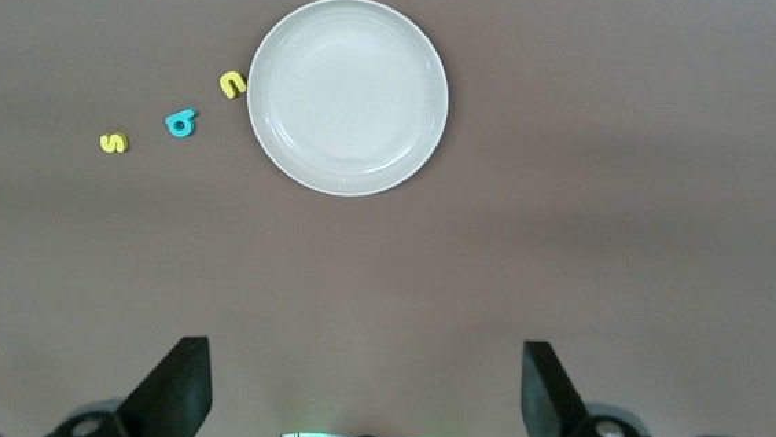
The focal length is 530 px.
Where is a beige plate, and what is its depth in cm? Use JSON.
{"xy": [348, 95], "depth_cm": 54.5}
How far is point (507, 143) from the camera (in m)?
0.564
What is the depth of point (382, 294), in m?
0.619
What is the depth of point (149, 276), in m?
0.614
